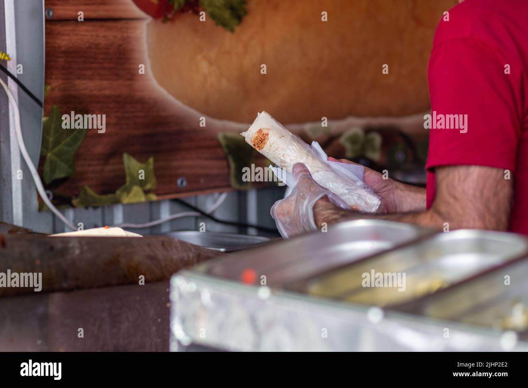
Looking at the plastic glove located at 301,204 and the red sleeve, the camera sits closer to the red sleeve.
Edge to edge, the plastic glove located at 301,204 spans 10.1 cm.
